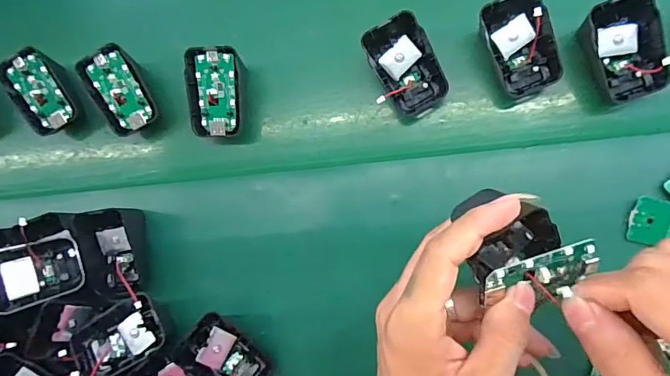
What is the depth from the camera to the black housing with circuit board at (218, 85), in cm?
35.8
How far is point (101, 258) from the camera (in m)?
0.33
